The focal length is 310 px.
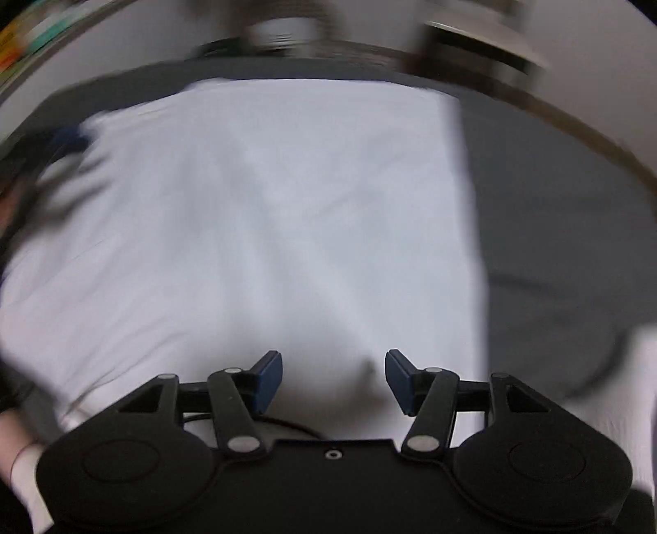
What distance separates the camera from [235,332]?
0.202 metres

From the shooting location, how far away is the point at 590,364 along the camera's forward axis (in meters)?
0.200

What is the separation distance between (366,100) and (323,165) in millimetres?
122

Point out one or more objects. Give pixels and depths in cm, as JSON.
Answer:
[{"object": "cloth", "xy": [554, 230], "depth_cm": 25.2}, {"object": "white garment", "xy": [254, 230], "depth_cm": 23.3}]

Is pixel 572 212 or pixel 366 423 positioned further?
pixel 572 212

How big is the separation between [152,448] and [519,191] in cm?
34.8

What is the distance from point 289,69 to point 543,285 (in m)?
0.414

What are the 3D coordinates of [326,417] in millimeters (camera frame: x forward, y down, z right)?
(183, 85, -5)

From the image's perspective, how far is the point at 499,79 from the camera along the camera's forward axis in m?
1.042

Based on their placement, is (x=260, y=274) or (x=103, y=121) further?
(x=103, y=121)

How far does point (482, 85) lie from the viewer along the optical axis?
3.620 feet

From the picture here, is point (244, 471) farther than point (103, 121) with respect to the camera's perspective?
No

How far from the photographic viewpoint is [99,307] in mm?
206

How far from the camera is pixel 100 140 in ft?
0.974

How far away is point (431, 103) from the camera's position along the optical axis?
0.995ft

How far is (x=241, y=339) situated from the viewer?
0.657 ft

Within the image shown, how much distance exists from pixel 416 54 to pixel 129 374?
1.607 metres

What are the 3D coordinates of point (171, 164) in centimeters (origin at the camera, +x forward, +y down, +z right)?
(26.8, -12.6, -17.0)
